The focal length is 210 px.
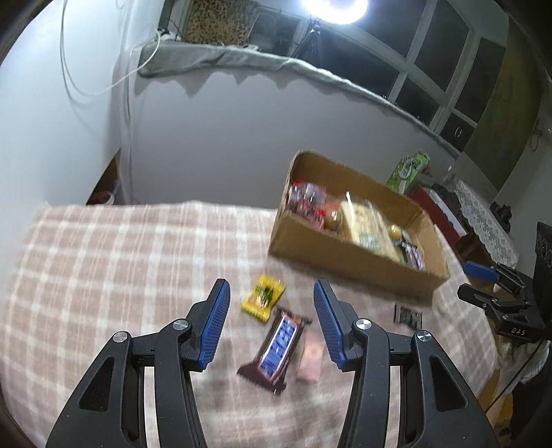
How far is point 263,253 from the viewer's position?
9.50 inches

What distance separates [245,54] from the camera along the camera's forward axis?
1.367 ft

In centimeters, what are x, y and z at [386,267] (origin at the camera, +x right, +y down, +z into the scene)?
(12.8, 4.3, 21.2)

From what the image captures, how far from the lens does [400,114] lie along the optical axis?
625mm

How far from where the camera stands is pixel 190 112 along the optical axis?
0.510 m

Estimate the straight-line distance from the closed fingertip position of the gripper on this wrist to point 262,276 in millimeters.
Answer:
91

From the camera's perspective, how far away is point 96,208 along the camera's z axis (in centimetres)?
20.6

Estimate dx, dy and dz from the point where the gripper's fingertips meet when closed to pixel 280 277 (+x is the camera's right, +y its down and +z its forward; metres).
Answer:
(0.009, 0.017, 0.096)

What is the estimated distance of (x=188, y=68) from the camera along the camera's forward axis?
1.324ft

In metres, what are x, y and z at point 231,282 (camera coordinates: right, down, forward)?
(-0.041, 0.054, 0.206)

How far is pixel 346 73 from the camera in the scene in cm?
110.5

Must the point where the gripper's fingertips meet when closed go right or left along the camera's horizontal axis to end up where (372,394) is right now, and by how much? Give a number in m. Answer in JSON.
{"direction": "right", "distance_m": 0.028}

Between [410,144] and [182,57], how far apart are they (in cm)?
92.2

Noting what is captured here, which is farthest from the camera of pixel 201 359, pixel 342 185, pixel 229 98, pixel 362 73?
pixel 362 73

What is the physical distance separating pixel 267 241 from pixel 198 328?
0.603 feet

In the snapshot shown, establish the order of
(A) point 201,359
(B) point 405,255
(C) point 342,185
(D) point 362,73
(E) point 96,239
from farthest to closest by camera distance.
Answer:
(D) point 362,73
(C) point 342,185
(B) point 405,255
(E) point 96,239
(A) point 201,359

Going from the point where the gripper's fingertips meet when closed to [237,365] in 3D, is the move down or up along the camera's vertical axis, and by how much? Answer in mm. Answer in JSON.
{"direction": "down", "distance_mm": 81}

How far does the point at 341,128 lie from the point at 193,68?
1.674ft

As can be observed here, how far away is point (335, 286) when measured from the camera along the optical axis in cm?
23.7

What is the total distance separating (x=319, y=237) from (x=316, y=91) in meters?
0.549

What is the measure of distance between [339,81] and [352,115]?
0.454 feet

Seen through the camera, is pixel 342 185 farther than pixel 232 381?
Yes

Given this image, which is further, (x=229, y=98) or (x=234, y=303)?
(x=229, y=98)

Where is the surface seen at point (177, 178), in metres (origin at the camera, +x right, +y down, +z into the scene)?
(-0.322, -0.172, 0.661)

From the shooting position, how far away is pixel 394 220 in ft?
1.152

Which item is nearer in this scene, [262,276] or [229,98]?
[262,276]

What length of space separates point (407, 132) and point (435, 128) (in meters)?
1.455
